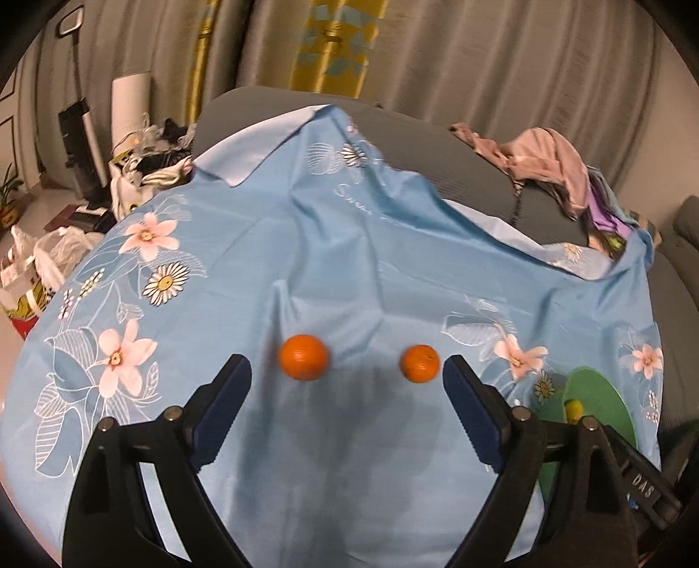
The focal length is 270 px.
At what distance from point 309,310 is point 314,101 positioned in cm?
45.1

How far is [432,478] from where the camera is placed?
0.195 metres

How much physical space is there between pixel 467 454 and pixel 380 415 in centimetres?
10.6

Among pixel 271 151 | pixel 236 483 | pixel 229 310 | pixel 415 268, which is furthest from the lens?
pixel 271 151

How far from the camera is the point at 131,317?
0.736 ft

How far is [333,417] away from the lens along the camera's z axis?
226 mm

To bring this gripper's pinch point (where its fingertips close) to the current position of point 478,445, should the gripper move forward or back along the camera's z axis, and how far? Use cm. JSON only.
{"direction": "back", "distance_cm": 5.8}

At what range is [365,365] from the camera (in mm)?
276

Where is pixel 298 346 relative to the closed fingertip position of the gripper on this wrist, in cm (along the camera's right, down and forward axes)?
(-4.5, 1.9, 9.9)

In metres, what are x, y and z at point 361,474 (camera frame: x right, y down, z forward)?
(0.009, 0.164, 0.190)

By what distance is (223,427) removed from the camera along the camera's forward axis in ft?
0.256

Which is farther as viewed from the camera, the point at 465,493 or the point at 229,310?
the point at 229,310

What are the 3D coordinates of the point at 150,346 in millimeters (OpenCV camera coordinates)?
(-206, 62, 214)

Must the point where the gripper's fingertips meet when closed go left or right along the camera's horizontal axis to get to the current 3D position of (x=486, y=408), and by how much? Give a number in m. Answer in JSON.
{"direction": "right", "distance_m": 0.045}

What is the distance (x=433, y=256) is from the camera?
1.524ft

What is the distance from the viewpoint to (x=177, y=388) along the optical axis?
198mm

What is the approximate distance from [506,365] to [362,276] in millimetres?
211

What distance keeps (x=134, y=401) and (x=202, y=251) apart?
0.222 metres

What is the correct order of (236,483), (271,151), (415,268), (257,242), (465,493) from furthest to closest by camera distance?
(271,151)
(415,268)
(257,242)
(465,493)
(236,483)

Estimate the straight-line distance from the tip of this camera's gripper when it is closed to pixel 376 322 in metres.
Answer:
0.162

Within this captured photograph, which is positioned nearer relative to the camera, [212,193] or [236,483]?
[236,483]

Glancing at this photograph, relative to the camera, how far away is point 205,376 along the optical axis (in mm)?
217

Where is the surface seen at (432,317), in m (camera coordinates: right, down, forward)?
(0.099, 0.039, 0.311)

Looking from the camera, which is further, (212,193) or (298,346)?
(212,193)

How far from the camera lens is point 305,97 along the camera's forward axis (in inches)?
18.72

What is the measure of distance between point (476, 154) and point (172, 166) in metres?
0.687

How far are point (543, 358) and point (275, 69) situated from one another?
106.1 cm
